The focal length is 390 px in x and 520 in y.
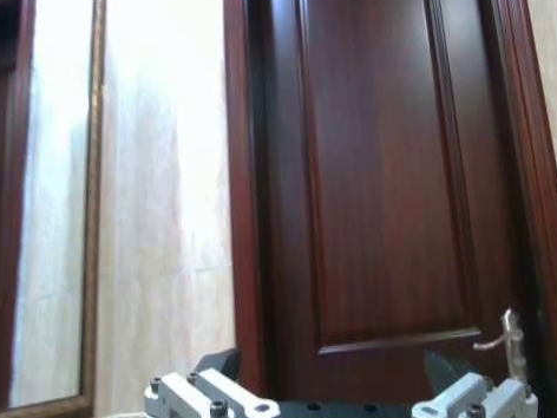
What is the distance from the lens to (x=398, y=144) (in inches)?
42.30

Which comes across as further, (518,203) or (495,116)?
(495,116)

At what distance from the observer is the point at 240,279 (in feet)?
3.369

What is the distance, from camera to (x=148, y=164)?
1221mm

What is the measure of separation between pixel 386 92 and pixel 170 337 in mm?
809

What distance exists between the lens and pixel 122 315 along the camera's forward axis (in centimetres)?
113.9

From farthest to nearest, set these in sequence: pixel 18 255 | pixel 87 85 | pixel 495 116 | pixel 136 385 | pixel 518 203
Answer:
pixel 18 255, pixel 87 85, pixel 136 385, pixel 495 116, pixel 518 203

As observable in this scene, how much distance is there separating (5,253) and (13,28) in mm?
669

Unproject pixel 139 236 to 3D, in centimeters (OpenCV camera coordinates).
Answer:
(-40.7, 6.3, 117.6)

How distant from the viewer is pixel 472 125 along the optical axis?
3.324 ft

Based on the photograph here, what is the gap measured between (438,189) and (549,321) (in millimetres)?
362

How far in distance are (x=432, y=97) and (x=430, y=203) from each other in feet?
0.771

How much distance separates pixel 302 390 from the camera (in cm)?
103.2

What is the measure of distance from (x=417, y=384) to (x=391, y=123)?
1.796 ft

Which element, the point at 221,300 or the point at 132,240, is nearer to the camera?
the point at 221,300

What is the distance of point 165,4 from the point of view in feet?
4.360

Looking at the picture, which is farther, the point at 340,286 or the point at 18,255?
the point at 18,255

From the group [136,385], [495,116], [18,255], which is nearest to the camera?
[495,116]

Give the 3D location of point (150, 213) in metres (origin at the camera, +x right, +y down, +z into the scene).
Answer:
(-0.377, 0.010, 1.183)

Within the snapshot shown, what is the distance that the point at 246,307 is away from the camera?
1.008m

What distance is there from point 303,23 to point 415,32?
0.356 metres

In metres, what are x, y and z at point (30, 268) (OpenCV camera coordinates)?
(-0.775, 0.142, 1.270)

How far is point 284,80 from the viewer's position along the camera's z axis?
48.68 inches
